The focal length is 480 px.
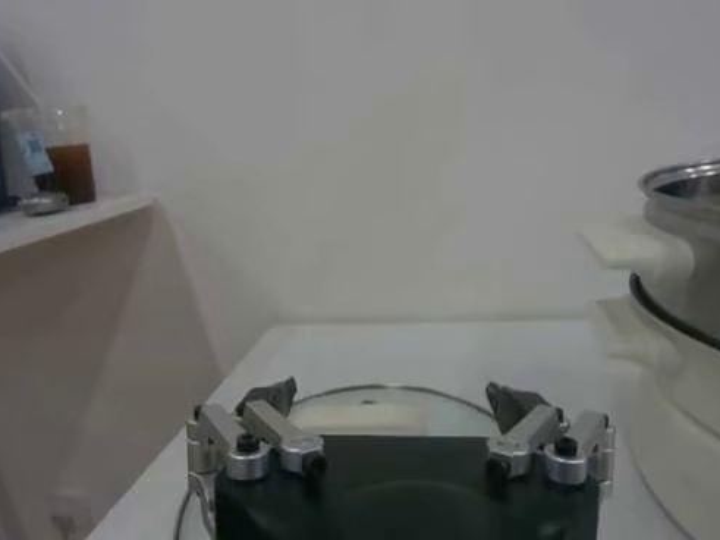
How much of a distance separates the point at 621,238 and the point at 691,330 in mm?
66

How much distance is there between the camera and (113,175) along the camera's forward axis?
0.716 metres

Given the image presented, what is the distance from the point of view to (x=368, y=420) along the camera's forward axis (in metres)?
0.355

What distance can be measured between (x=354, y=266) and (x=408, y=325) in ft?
0.364

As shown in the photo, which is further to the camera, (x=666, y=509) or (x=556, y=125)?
(x=556, y=125)

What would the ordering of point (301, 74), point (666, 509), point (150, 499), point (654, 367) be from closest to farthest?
1. point (654, 367)
2. point (666, 509)
3. point (150, 499)
4. point (301, 74)

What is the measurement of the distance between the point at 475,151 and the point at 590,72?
0.154 meters

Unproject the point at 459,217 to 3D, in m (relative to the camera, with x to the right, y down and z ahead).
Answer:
(0.130, -0.068, 0.627)

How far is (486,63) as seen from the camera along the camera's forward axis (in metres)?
0.565

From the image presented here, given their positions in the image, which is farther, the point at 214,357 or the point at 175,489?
the point at 214,357

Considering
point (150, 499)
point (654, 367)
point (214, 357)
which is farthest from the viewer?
point (214, 357)

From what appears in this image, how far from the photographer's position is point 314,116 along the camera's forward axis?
628mm

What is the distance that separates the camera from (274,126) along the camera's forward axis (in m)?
0.643

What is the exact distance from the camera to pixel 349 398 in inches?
20.01

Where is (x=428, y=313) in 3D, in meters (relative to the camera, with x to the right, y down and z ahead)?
(0.097, 0.060, 0.673)

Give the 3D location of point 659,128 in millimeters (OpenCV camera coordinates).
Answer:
(348, -164, 546)

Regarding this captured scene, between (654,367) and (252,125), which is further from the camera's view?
(252,125)

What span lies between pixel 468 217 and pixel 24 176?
58.3cm

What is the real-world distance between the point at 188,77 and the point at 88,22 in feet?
0.510

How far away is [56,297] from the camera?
0.806 meters

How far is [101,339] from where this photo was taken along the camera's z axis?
0.814 metres

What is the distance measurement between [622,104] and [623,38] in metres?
0.070

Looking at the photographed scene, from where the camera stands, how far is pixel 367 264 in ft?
2.208
